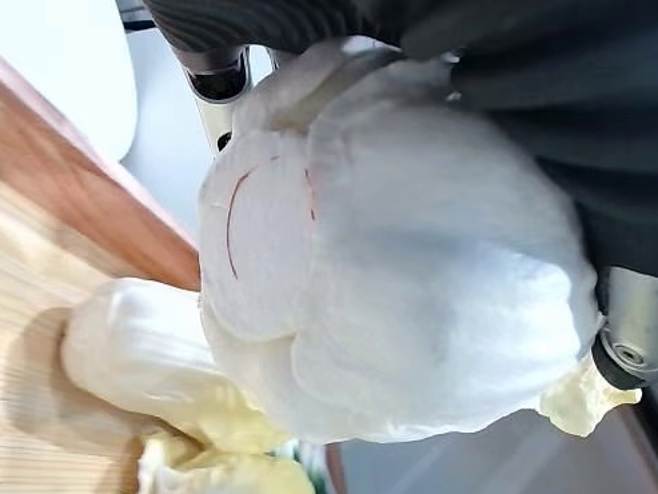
- How far back from the lens is the point at 625,302?
(A) 0.148 m
(B) 0.631 m
(C) 0.306 m
(D) 0.072 m
- D
- Please report the distance between the lens and the point at 338,314.
(A) 0.076 m
(B) 0.127 m
- A
- what depth is the point at 397,415 at
(A) 0.077 m
(B) 0.160 m
- A
- Of the point at 192,64 and the point at 295,335, is the latter farther from the camera?
(A) Yes
(B) No
- B
- Give me the depth of the point at 431,171.
(A) 0.067 m
(B) 0.112 m
- A
- What's the range from the camera to the point at 443,68?
(A) 0.044 m
(B) 0.070 m
- B
